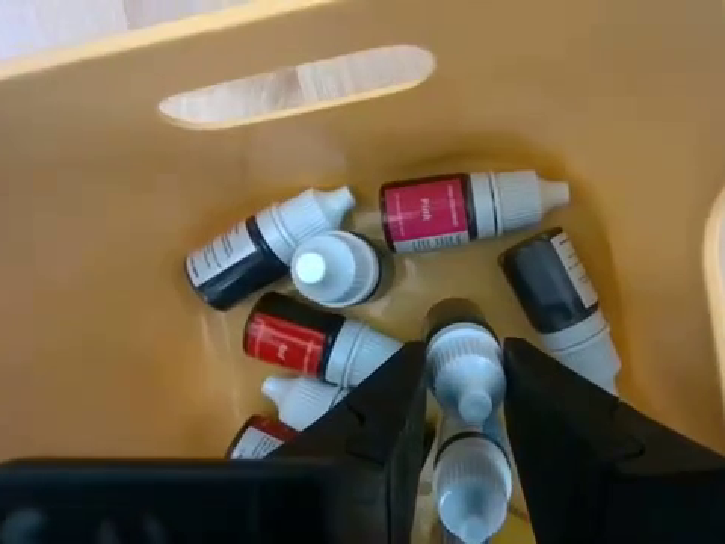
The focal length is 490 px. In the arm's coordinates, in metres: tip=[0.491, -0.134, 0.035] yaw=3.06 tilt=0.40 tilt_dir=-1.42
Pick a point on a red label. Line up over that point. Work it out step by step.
Red label: at (284, 342)
Where the gripper would land: (469, 362)
Gap right in the image ≈ -0.048 m
Gap up in the image ≈ 0.003 m
Image right, in the arm's axes = (cos(yaw), sin(yaw)) = (cos(3.06), sin(3.06)) = (-0.997, 0.082)
Image up, in the arm's axes = (-sin(yaw), cos(yaw)) = (-0.082, -0.997)
Move = gap right × image right + gap up × image up = -0.048 × (-0.997, 0.082) + 0.003 × (-0.082, -0.997) = (0.048, -0.007) m
Goal = tip + move = (0.491, -0.134) + (0.048, -0.007) = (0.539, -0.141) m
Distance to move = √(0.048² + (-0.007)²) = 0.049 m
Lined up to begin with (within 0.02 m)? 0.049 ≥ 0.02, so no
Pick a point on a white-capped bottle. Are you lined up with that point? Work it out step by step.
White-capped bottle: at (243, 259)
Where the gripper would land: (469, 362)
Gap right in the image ≈ -0.059 m
Gap up in the image ≈ 0.025 m
Image right, in the arm's axes = (cos(yaw), sin(yaw)) = (cos(3.06), sin(3.06)) = (-0.997, 0.082)
Image up, in the arm's axes = (-sin(yaw), cos(yaw)) = (-0.082, -0.997)
Move = gap right × image right + gap up × image up = -0.059 × (-0.997, 0.082) + 0.025 × (-0.082, -0.997) = (0.057, -0.030) m
Goal = tip + move = (0.491, -0.134) + (0.057, -0.030) = (0.548, -0.164) m
Distance to move = √(0.057² + (-0.030)²) = 0.064 m
Lined up (within 0.02 m)? 0.064 ≥ 0.02, so no
